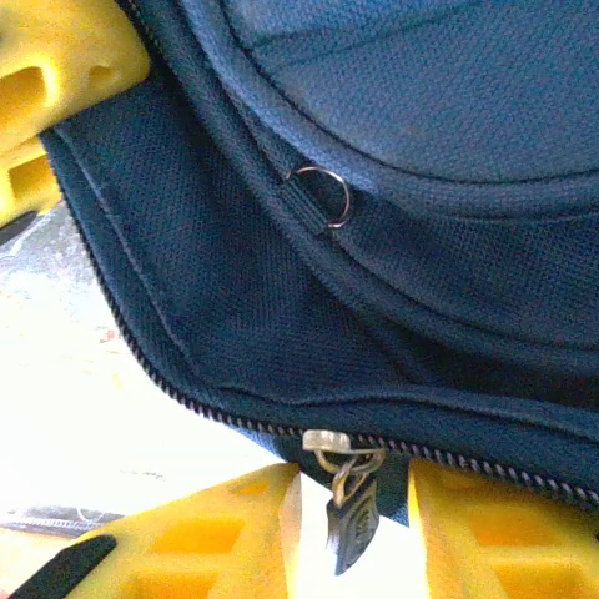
Which half of the frame is the worse place to drop a tool that must not touch the part of the bag at (x=397, y=311), right or left? Right
Which half of the picture would contain the part of the bag at (x=397, y=311), left or right, after a flip that keeps the left and right edges where they are? Right
